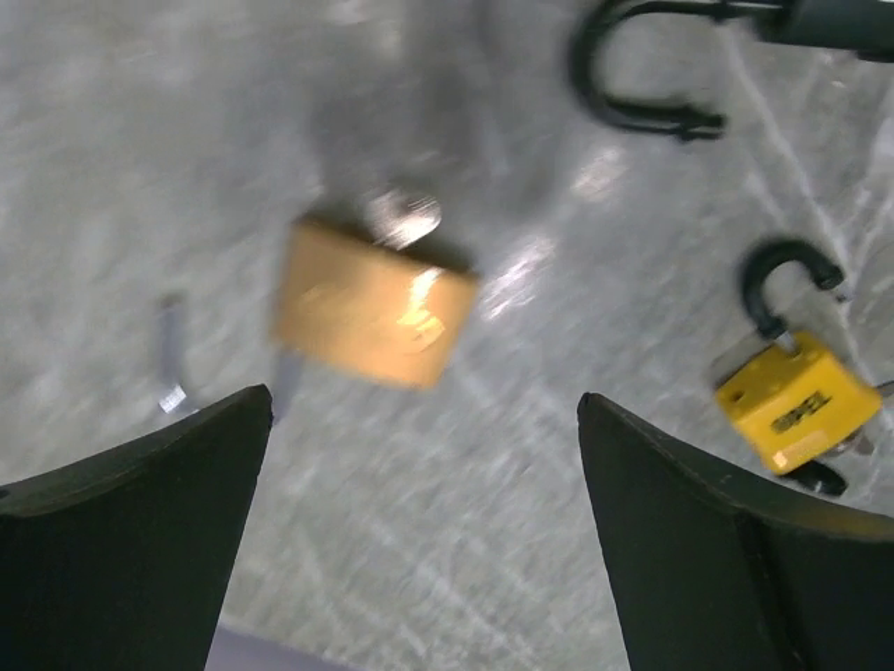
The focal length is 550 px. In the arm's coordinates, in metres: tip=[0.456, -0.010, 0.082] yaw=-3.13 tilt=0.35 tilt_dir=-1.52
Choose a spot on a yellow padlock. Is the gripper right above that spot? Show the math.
Yellow padlock: pixel (801, 407)
Where the gripper would land: (432, 313)
Gap right in the image ≈ 0.140 m
Gap up in the image ≈ -0.036 m
Image right, in the arm's axes = (cos(yaw), sin(yaw)) = (cos(-3.13), sin(-3.13)) = (-1.000, -0.012)
Image up, in the arm's axes = (-sin(yaw), cos(yaw)) = (0.012, -1.000)
Move = gap right × image right + gap up × image up = 0.140 × (-1.000, -0.012) + (-0.036) × (0.012, -1.000) = (-0.140, 0.034) m
Goal = tip + move = (0.456, -0.010) + (-0.140, 0.034) = (0.316, 0.024) m
Length of the move = √((-0.140)² + 0.034²) = 0.144 m
Lined up (within 0.02 m)? 0.144 ≥ 0.02, so no
